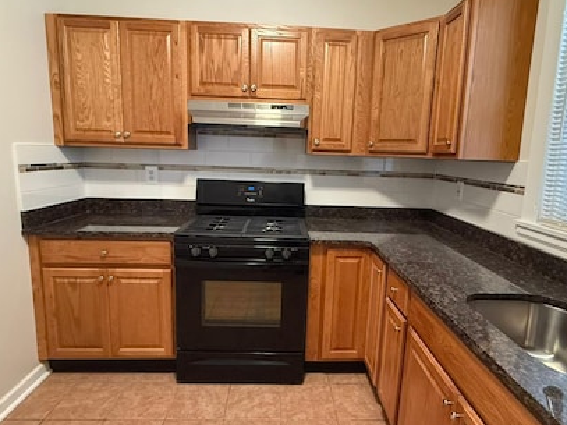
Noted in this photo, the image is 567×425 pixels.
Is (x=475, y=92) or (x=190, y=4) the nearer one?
(x=475, y=92)

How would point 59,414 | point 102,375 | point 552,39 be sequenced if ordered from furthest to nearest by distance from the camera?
point 102,375 → point 59,414 → point 552,39

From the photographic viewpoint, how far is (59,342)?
2.23m

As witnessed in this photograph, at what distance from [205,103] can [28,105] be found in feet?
3.19

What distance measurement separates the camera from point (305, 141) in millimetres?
2608

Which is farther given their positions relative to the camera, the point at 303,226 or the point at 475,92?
the point at 303,226

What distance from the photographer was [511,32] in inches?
65.9

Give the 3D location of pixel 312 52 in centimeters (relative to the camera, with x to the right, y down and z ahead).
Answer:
(19, -101, 227)

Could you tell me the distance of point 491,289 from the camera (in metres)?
1.37

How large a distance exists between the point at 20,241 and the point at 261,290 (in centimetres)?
137

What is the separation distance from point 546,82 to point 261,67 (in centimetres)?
154

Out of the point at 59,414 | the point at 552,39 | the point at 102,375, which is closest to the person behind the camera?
the point at 552,39

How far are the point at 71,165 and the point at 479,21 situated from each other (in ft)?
8.46

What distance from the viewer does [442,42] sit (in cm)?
197

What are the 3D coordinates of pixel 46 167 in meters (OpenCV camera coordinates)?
(-1.43, -0.27, 2.26)

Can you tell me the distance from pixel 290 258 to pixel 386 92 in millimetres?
1201

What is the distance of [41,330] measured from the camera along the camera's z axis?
2.20m

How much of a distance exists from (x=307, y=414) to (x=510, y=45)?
216 cm

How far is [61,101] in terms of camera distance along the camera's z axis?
2294 millimetres

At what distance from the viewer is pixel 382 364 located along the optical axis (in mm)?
1875

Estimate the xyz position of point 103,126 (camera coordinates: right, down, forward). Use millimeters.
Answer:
(-1131, -546, 2338)

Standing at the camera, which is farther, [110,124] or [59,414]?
[110,124]

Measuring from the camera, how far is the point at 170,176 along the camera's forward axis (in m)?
2.68
